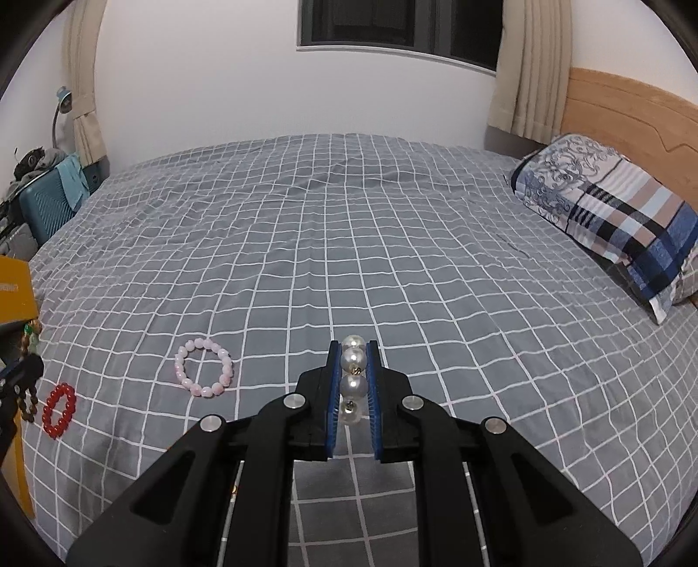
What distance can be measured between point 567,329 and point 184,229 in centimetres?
73.0

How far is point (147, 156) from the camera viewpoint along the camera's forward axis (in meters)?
0.803

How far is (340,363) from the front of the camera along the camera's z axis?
0.114m

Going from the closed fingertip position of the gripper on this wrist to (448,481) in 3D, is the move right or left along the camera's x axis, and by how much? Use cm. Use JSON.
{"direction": "right", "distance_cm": 1.9}

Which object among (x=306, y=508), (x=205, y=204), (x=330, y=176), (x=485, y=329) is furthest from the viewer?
(x=330, y=176)

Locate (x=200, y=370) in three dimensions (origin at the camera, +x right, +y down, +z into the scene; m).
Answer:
(-0.162, 0.089, 0.236)

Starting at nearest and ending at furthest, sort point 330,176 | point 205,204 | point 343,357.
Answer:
point 343,357, point 205,204, point 330,176

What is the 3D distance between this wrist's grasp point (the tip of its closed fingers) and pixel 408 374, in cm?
14.0

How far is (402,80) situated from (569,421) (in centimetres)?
109.2

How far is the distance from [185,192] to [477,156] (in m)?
1.007

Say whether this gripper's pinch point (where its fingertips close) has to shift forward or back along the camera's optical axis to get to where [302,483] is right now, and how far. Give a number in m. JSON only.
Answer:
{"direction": "forward", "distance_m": 0.034}

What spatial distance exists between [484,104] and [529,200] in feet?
1.751

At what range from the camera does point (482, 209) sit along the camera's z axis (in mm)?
618

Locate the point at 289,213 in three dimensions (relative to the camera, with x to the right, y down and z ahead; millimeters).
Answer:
(-144, -154, 555)

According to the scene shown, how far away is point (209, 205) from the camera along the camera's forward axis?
58.8 centimetres

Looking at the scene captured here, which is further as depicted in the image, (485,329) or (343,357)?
(485,329)

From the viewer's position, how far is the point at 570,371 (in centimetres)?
22.8

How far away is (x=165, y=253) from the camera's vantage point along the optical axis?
0.424 metres

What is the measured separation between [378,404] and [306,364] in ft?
0.625

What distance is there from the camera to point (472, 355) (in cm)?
26.6

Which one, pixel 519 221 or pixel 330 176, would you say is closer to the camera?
pixel 519 221

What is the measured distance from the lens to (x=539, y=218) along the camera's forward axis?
610mm

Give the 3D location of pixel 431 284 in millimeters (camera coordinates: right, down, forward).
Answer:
(105, -1, 370)

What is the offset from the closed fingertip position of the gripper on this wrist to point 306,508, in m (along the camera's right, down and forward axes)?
(-0.039, 0.131, 0.017)

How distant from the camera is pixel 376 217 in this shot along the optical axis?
1.784ft

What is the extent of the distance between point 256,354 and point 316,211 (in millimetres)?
382

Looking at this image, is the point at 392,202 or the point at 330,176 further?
the point at 330,176
